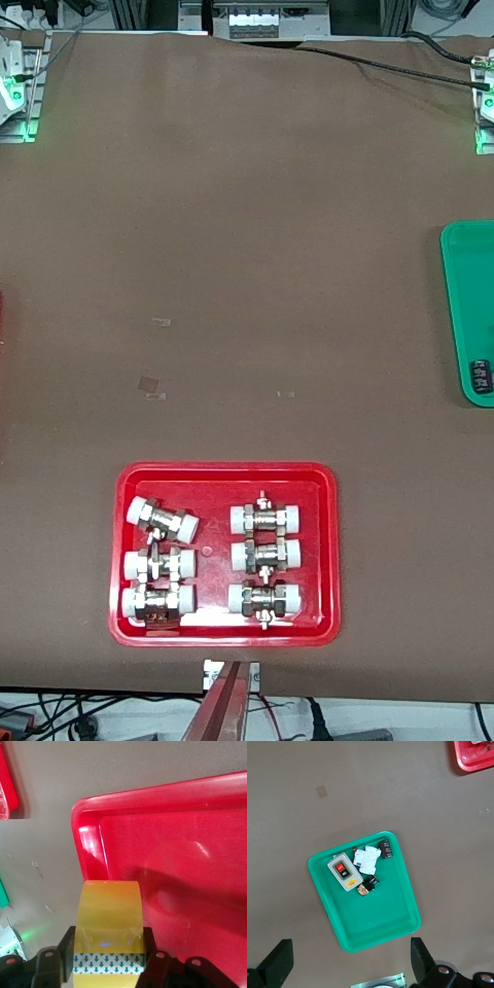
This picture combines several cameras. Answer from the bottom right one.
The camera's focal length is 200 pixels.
need width of the green tray at (399, 916)
In inches, please.
Answer: 10.2 in
What's the range from the camera to the green tray at (399, 916), in inches?
Answer: 24.8 in
